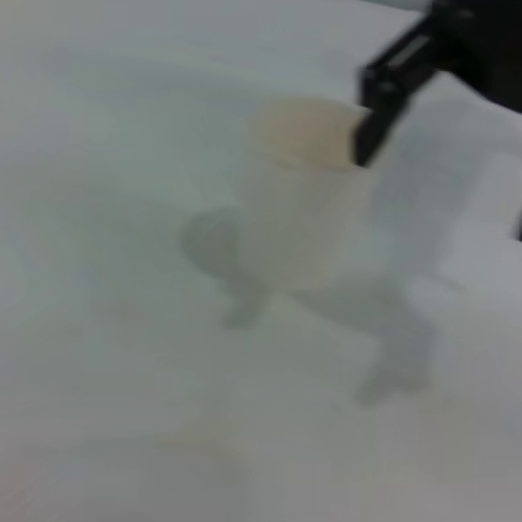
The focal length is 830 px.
| gripper opening for the white paper cup | 6 centimetres |
| depth of the white paper cup | 38 centimetres |
| true length of the white paper cup | 10 centimetres |
